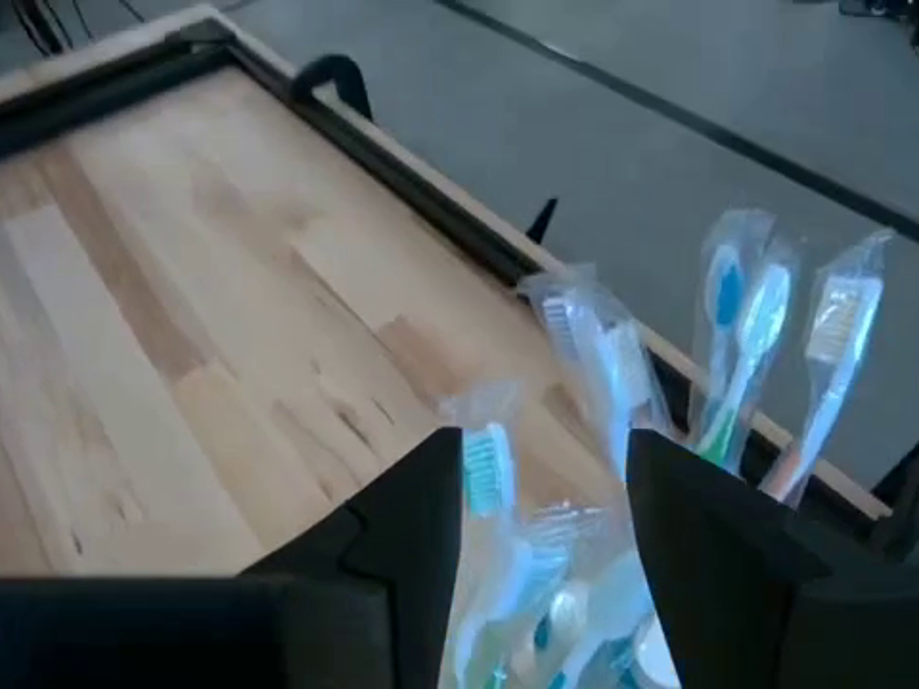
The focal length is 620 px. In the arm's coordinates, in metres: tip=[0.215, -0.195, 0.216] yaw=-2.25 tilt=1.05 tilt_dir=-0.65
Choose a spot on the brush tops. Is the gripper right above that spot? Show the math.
Brush tops: pixel (745, 335)
Spot straight below the gripper: below the picture
Offset right in the picture ≈ 0.076 m
Offset up in the picture ≈ 0.086 m
Picture right, in the arm's axes = (cos(yaw), sin(yaw)) = (cos(-2.25), sin(-2.25)) = (-0.628, -0.778)
Picture up, in the arm's axes = (-sin(yaw), cos(yaw)) = (0.778, -0.628)
Move = offset right * picture right + offset up * picture up = 0.076 * (-0.628, -0.778) + 0.086 * (0.778, -0.628) = (0.019, -0.113) m
Target = tip + move = (0.215, -0.195) + (0.019, -0.113) = (0.234, -0.308) m
Distance to move = sqrt(0.019^2 + (-0.113)^2) = 0.115 m
Lined up (within 0.02 m)? 0.115 >= 0.02, so no
